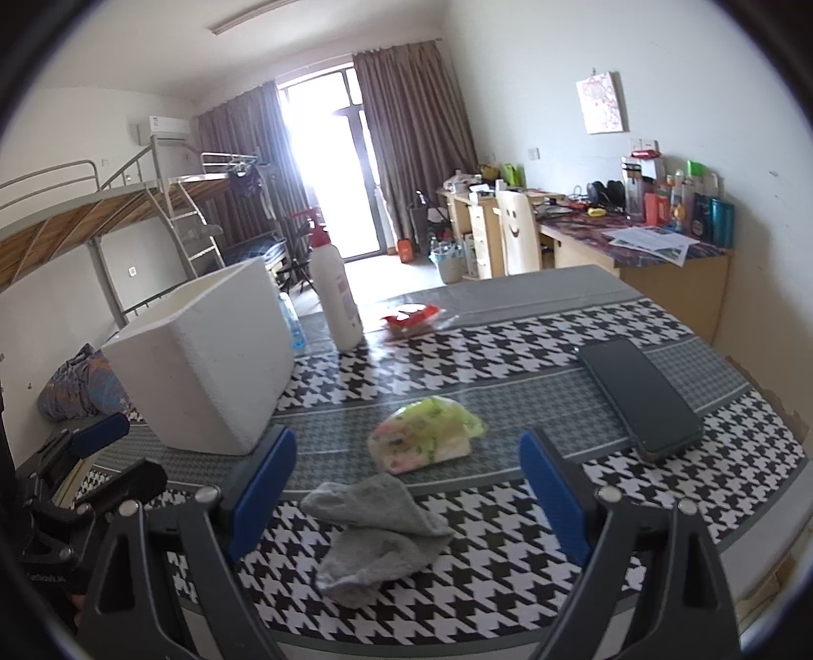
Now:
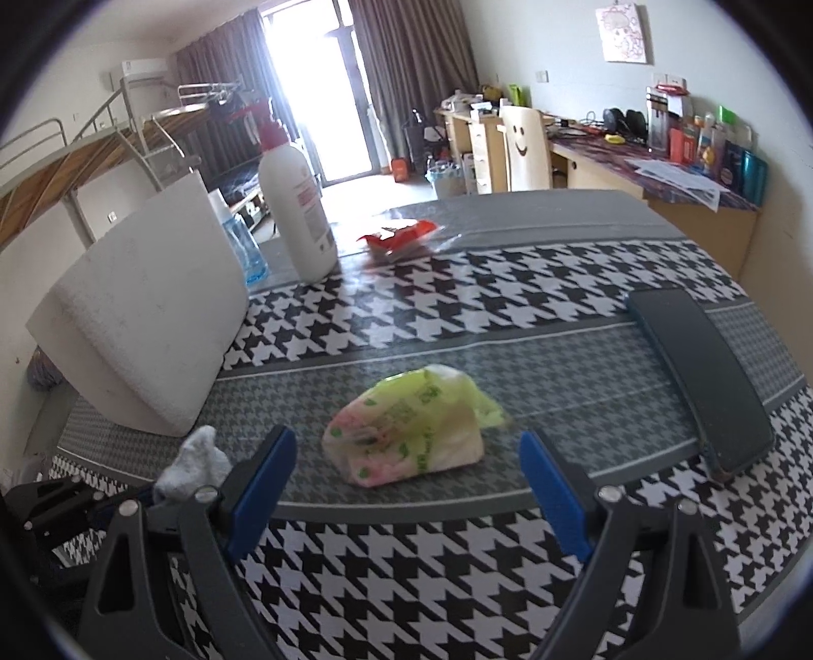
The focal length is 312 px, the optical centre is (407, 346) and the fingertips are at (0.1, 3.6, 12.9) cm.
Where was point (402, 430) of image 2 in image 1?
[418, 434]
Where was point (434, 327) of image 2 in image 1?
[438, 381]
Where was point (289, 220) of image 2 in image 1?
[331, 303]
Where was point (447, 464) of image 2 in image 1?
[447, 456]
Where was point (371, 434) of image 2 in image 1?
[399, 437]
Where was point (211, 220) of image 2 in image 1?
[271, 296]
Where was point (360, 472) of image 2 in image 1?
[391, 464]
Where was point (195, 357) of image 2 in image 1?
[259, 396]
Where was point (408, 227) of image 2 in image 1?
[419, 310]
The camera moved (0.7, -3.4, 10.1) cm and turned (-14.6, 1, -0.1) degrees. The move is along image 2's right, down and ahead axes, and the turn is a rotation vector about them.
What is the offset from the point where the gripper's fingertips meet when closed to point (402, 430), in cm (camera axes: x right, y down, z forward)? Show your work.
Match in image 1: (418, 434)
Lens distortion: small
Without the rotation = (418, 434) rotated by (14.6, -1, 0.1) degrees = (412, 352)
Shift in y = 352 - 430 = -78 px
Pixels from centre = 352 - 346 = 6 px
Depth = (focal length × move down - pixels from centre × move ahead) / shift = (312 × (-3.4) - 6 × 10.1) / (-78) = (-1060.8 - 60.6) / (-78) = -1121.4 / (-78) = 14.4 cm
Right of the camera = (x - centre x) × depth / focal length = (402 - 407) × 14.4 / 312 = -0.2 cm
Down from the camera = (y - centre y) × depth / focal length = (430 - 346) × 14.4 / 312 = 3.9 cm
From the fingertips = (right, down, depth) - fingertips = (-0.2, 3.9, 14.4) - (0.1, 3.6, 12.9) = (-0.3, 0.3, 1.5) cm
Between the fingers? maybe
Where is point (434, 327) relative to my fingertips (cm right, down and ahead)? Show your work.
Match in image 1: (438, 381)
Lens distortion: small
Without the rotation = (438, 381) rotated by (14.6, -1, 0.1) degrees = (433, 301)
Shift in y = 301 - 327 = -26 px
Pixels from centre = 301 - 346 = -45 px
Depth = (focal length × move down - pixels from centre × move ahead) / shift = (312 × (-3.4) - (-45) × 10.1) / (-26) = (-1060.8 - (-454.5)) / (-26) = -606.3 / (-26) = 23.3 cm
Right of the camera = (x - centre x) × depth / focal length = (434 - 407) × 23.3 / 312 = 2.0 cm
Down from the camera = (y - centre y) × depth / focal length = (327 - 346) × 23.3 / 312 = -1.4 cm
From the fingertips = (right, down, depth) - fingertips = (2.0, -1.4, 23.3) - (0.1, 3.6, 12.9) = (1.9, -5.0, 10.4) cm
Between the fingers? no
